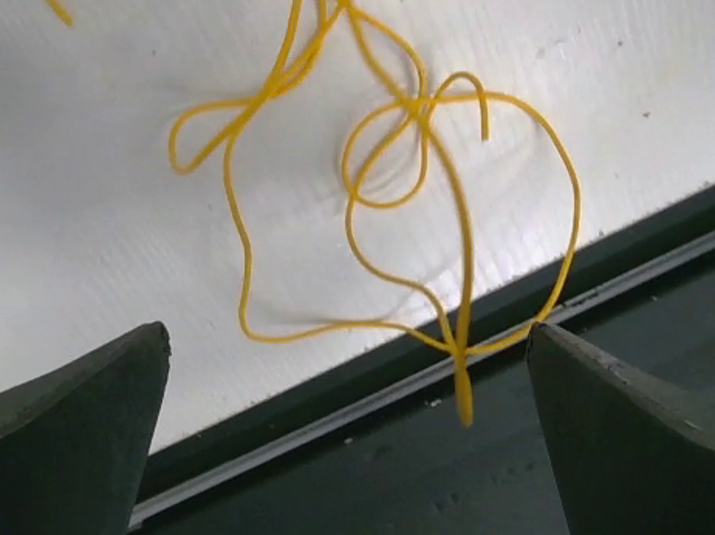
Which one's further back, the spot at (87, 486) or the spot at (48, 221)? spot at (48, 221)
how far apart the spot at (198, 430) and the spot at (48, 221)
Give it in m. Roughly is fine. Number only. 0.10
distance from camera to the spot at (477, 422)? Give it in m. Roughly is fine. Number only. 0.26
between the spot at (245, 84) and the spot at (605, 167) which is further from camera spot at (605, 167)
how far between the spot at (477, 422) and the spot at (605, 167)
Give it in m. Roughly is fine. Number only. 0.12
Please tell me whether the spot at (198, 430) or the spot at (655, 19) is farther from the camera. spot at (198, 430)
What distance is there between the spot at (245, 84) and the spot at (87, 486)? Give it in m. Roughly is fine. Number only. 0.12
